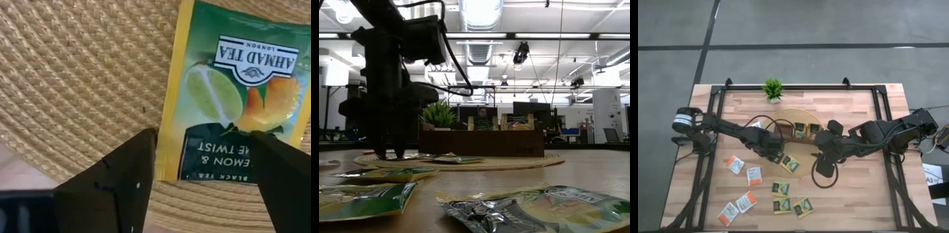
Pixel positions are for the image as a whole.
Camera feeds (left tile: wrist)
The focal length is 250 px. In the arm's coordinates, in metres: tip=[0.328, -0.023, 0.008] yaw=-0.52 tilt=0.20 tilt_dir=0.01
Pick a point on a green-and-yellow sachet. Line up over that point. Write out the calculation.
Green-and-yellow sachet: at (242, 113)
Spot straight below the gripper: (204, 140)
Offset right in the picture ≈ 0.015 m
Offset up in the picture ≈ 0.013 m
Picture right, in the arm's axes = (cos(yaw), sin(yaw)) = (cos(-0.52), sin(-0.52)) = (0.868, -0.497)
Picture up, in the arm's axes = (-sin(yaw), cos(yaw)) = (0.497, 0.868)
Move = offset right × picture right + offset up × picture up = 0.015 × (0.868, -0.497) + 0.013 × (0.497, 0.868) = (0.019, 0.004) m
Target = tip + move = (0.328, -0.023) + (0.019, 0.004) = (0.347, -0.019) m
Distance to move = √(0.019² + 0.004²) = 0.019 m
Lined up to begin with (within 0.02 m)? 0.019 < 0.02, so yes
